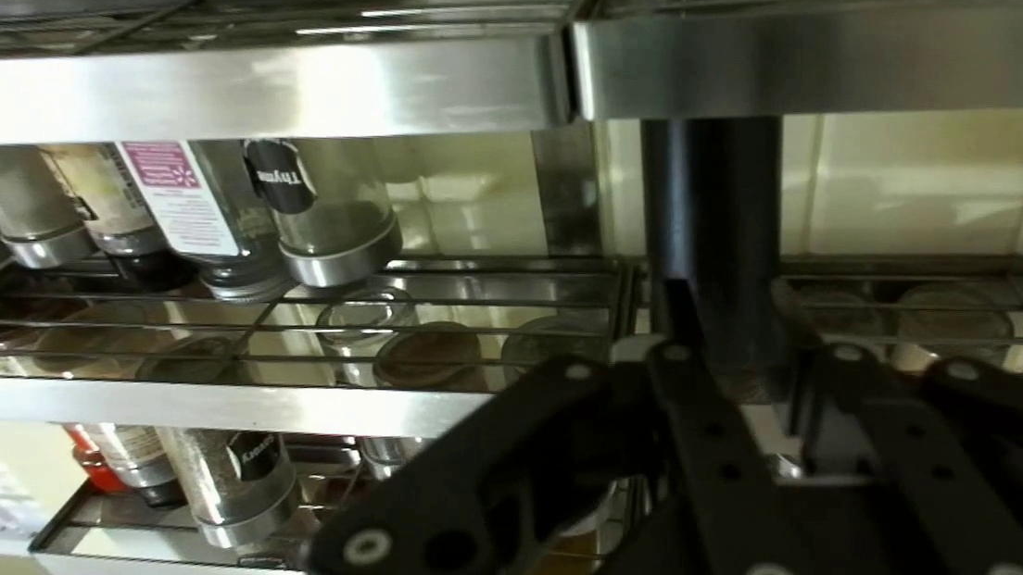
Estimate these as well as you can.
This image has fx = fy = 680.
To bring the labelled bottle located at x=191, y=178 toward the black cylinder located at x=710, y=157, should the gripper drag it leftward in the image? Format: JSON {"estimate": "no"}
Is the strip of image to the left of the labelled bottle located at x=191, y=178 narrower than the strip to its right? Format: JSON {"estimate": "yes"}
